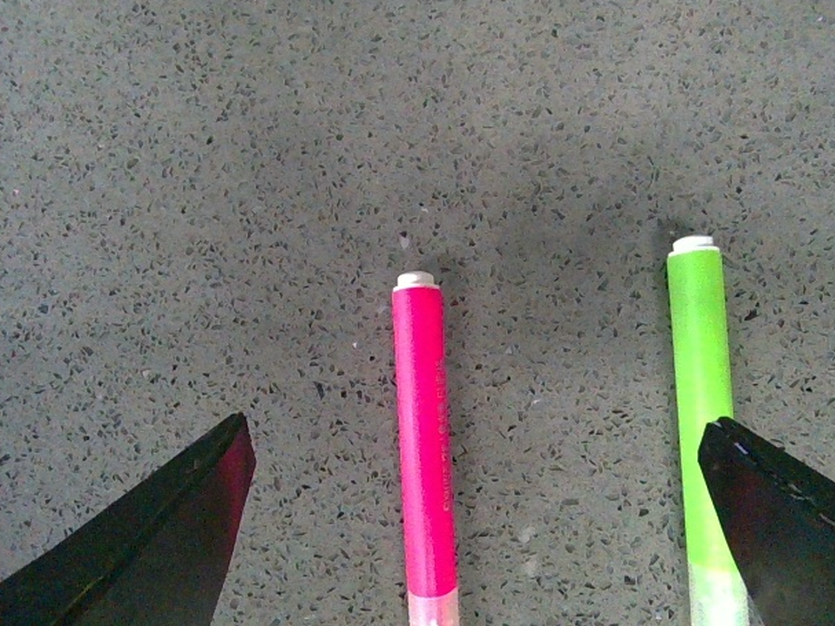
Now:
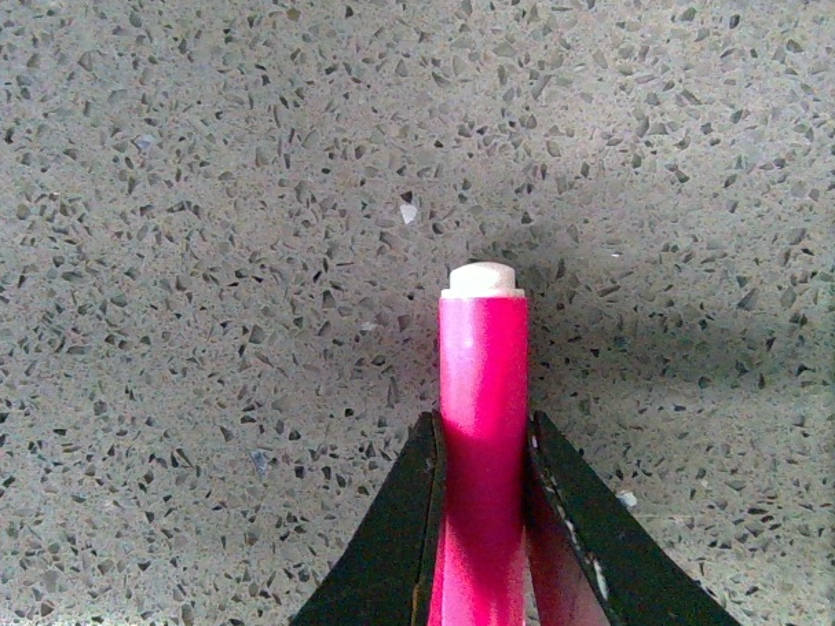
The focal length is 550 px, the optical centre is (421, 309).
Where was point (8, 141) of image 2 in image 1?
[183, 212]
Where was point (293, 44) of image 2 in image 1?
[339, 154]
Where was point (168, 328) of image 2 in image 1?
[268, 312]
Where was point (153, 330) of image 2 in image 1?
[259, 314]
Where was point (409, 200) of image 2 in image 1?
[404, 235]
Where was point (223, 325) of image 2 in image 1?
[299, 309]
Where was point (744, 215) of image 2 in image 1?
[596, 235]
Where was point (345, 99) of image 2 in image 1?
[368, 182]
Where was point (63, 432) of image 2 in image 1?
[207, 374]
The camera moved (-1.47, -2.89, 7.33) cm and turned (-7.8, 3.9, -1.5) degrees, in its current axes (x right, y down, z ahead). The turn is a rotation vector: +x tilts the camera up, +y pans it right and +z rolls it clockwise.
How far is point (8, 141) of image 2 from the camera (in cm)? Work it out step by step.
In image 1: (183, 212)
Lens distortion: small
With the camera's turn undone = (183, 212) rotated by (7.8, -3.9, 1.5) degrees = (131, 120)
Disparity in x = 131 - 8 = 123 px
Pixels from centre = 131 - 421 = -290 px
Depth = (focal length * move right - pixels from centre * move ahead) / disparity = (550 * (-1.47) - (-290) * 7.33) / 123 = (-808.5 - (-2125.7)) / 123 = 1317.2 / 123 = 10.7 cm
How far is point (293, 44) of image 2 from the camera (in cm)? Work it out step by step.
In image 1: (339, 154)
Lens distortion: small
With the camera's turn undone = (339, 154) rotated by (7.8, -3.9, 1.5) degrees = (300, 64)
Disparity in y = 64 - 44 = 20 px
Pixels from centre = 64 - 309 = -245 px
Depth = (focal length * move down - pixels from centre * move ahead) / disparity = (550 * (-2.89) - (-245) * 7.33) / 20 = (-1589.5 - (-1795.85)) / 20 = 206.35 / 20 = 10.3 cm
